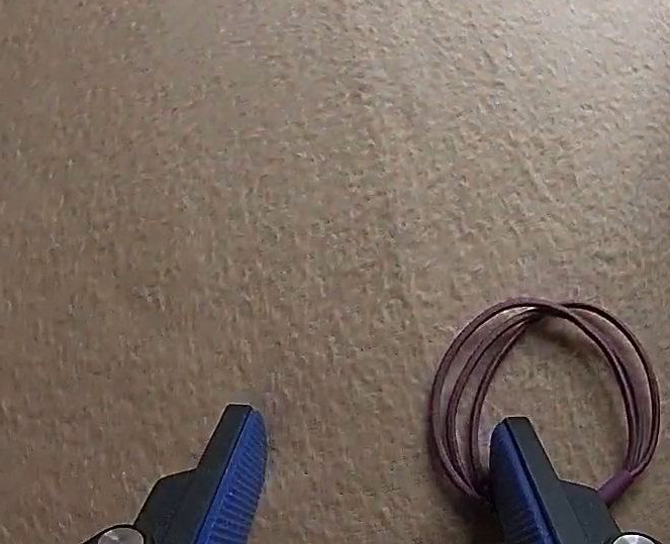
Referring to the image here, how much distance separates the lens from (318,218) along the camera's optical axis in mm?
141

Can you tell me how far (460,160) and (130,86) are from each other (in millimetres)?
88

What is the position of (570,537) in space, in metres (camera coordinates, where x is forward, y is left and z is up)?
(0.078, -0.033, -0.038)

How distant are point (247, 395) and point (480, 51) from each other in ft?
0.367

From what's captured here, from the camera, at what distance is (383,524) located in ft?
0.380

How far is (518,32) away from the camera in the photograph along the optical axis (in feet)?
0.550

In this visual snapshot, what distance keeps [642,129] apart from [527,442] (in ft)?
0.337

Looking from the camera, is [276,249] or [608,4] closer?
[276,249]

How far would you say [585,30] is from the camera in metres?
0.171

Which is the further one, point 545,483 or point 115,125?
point 115,125

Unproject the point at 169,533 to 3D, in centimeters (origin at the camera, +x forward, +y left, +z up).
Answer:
(8.4, 2.5, -3.9)

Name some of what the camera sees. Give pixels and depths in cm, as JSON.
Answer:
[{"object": "orange blanket", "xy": [171, 101], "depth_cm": 15.3}]

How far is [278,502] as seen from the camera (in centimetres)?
11.7

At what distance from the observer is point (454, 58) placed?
16.2 centimetres

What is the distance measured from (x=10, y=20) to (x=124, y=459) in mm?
138

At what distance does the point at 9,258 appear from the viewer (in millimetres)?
134

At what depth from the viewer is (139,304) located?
13.2cm
